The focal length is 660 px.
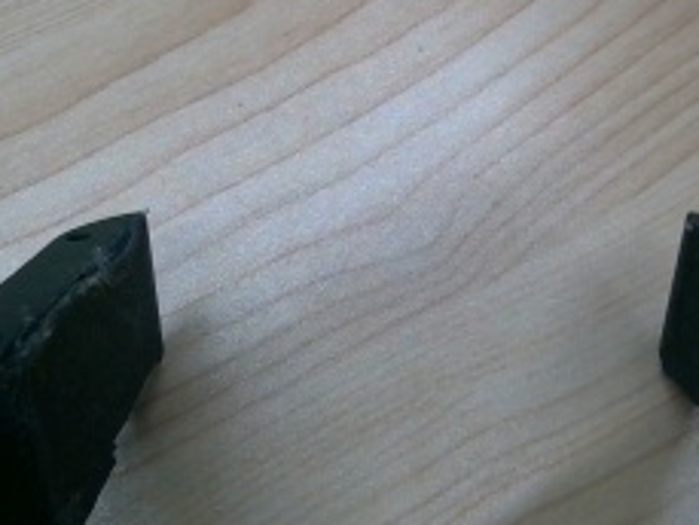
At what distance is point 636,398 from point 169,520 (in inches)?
2.71

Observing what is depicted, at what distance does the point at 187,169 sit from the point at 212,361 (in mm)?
35

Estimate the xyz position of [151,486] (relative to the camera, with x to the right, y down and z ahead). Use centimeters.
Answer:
(-2.8, 3.1, 9.2)

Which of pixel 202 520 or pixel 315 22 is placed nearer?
pixel 202 520

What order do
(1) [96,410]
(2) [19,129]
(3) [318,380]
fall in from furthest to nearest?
1. (2) [19,129]
2. (3) [318,380]
3. (1) [96,410]

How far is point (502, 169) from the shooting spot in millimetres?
113

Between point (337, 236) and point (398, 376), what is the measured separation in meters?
0.03

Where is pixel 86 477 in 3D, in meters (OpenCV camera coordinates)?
(-0.029, 0.024, 0.074)

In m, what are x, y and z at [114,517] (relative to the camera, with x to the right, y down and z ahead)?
(-0.032, 0.035, 0.091)

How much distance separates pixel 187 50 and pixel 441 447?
85 mm

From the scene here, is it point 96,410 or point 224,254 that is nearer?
point 96,410

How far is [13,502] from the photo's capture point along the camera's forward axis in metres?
0.07

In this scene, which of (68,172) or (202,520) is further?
(68,172)

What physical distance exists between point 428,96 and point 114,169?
0.186ft

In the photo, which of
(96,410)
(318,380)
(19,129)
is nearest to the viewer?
(96,410)

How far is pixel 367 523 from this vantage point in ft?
0.29

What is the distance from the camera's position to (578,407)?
0.314ft

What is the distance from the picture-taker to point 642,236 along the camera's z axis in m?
0.11

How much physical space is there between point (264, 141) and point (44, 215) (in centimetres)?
3.8

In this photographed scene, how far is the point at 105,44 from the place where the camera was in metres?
0.13

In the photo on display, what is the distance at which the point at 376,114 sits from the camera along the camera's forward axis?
0.389ft

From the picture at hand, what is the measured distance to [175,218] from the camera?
0.11m

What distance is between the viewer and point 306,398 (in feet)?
0.32
